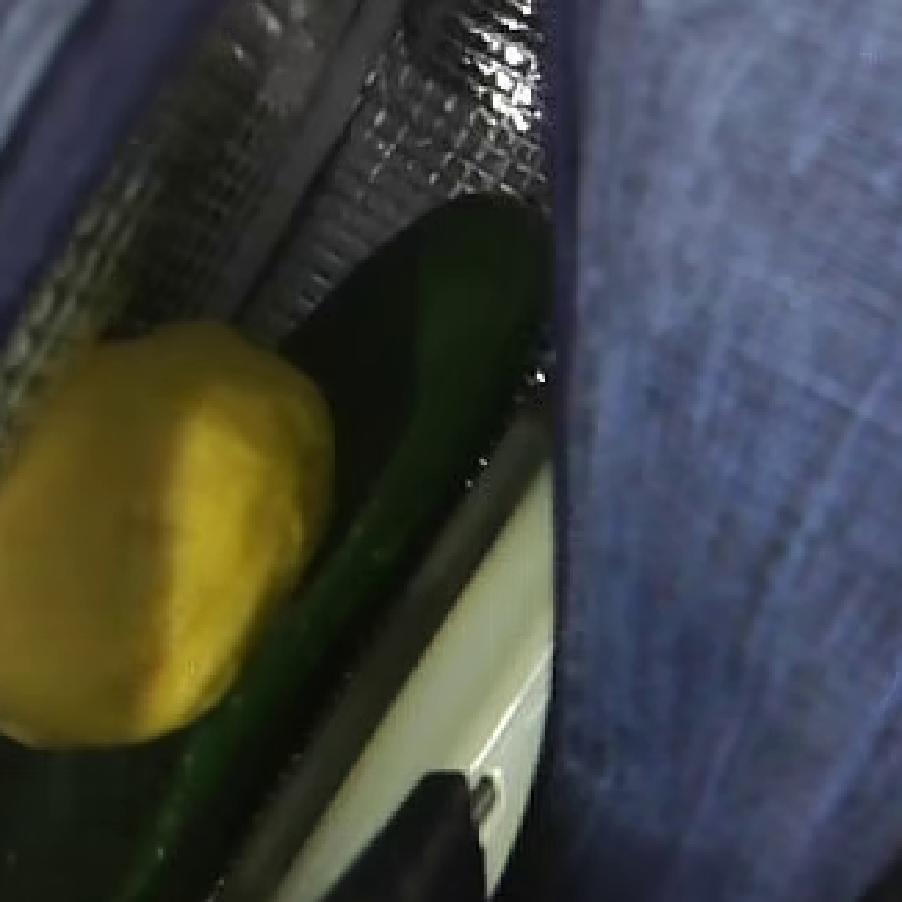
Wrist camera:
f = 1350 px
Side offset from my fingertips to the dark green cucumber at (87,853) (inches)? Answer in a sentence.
The off-center distance of the dark green cucumber at (87,853) from the gripper centerline is 3.1 in left.
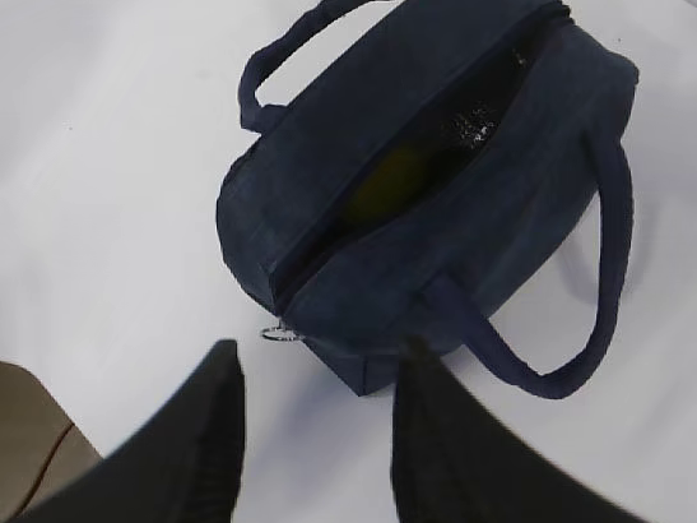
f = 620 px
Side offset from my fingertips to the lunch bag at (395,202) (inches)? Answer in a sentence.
The off-center distance of the lunch bag at (395,202) from the gripper centerline is 1.7 in right.
